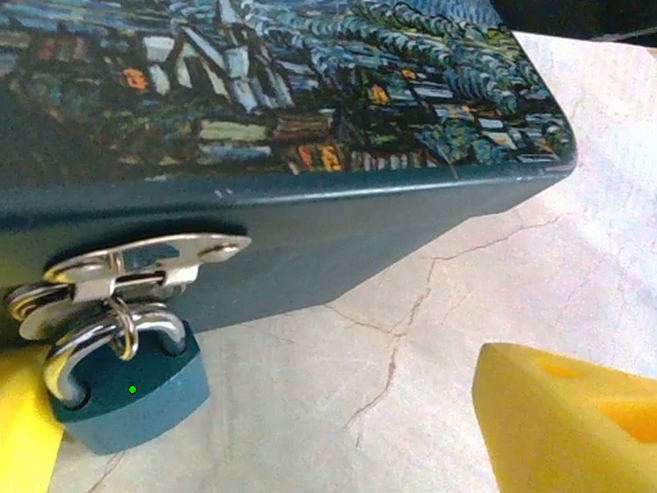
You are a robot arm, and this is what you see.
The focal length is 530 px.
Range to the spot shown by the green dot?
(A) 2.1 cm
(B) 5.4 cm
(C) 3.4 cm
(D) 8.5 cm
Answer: (D)
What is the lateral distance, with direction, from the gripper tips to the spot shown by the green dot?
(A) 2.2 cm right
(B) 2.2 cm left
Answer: (B)
